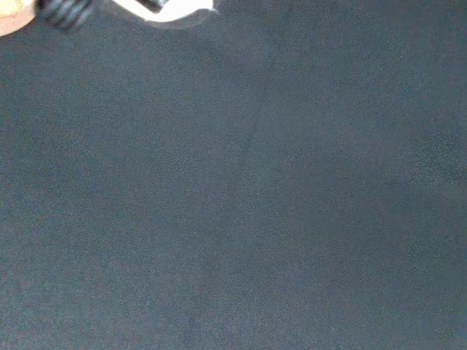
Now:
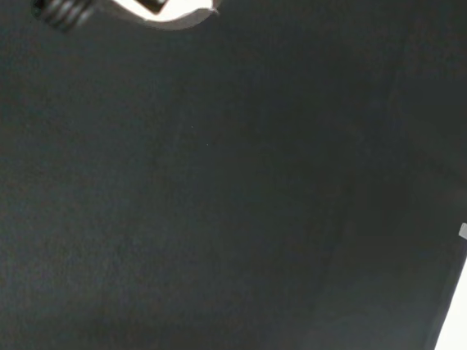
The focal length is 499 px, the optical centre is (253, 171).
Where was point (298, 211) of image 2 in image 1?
[397, 289]
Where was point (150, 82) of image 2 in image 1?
[208, 148]
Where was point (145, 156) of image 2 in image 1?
[208, 227]
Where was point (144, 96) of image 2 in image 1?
[203, 163]
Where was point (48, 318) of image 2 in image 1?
out of view
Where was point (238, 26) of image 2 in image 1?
[297, 87]
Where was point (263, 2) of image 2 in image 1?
[322, 60]
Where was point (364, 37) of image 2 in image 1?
[445, 88]
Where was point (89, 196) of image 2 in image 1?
[149, 274]
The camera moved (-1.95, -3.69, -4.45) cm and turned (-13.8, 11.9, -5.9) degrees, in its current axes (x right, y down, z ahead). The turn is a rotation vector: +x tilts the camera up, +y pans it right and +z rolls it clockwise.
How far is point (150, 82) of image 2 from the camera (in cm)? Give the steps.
Match in image 1: (208, 148)
Lens distortion: small
Corrected for the turn = (208, 148) rotated by (13.8, -11.9, 5.9) degrees = (105, 9)
Disparity in y = 9 - 82 = -73 px
Pixels from centre = 9 - 171 = -162 px
Depth = (focal length · move down - pixels from centre · move ahead) / disparity = (499 · (-3.69) - (-162) · (-4.45)) / (-73) = (-1841.31 - 720.9) / (-73) = -2562.21 / (-73) = 35.1 cm
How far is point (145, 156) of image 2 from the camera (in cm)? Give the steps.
Match in image 1: (208, 227)
Lens distortion: small
Corrected for the turn = (208, 227) rotated by (13.8, -11.9, 5.9) degrees = (100, 95)
Disparity in y = 95 - 156 = -61 px
Pixels from centre = 95 - 171 = -76 px
Depth = (focal length · move down - pixels from centre · move ahead) / disparity = (499 · (-3.69) - (-76) · (-4.45)) / (-61) = (-1841.31 - 338.2) / (-61) = -2179.51 / (-61) = 35.7 cm
